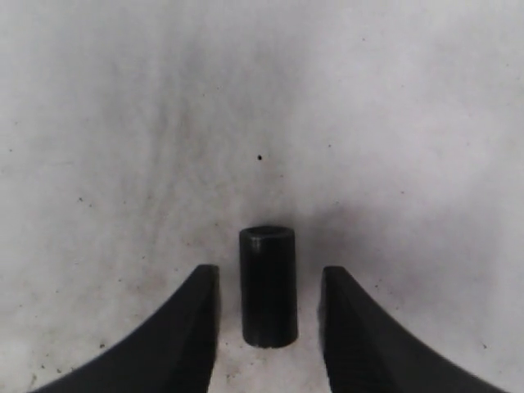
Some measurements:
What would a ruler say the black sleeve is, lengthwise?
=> 1.5in.
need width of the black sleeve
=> 0.7in.
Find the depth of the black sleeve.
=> 4.9in.
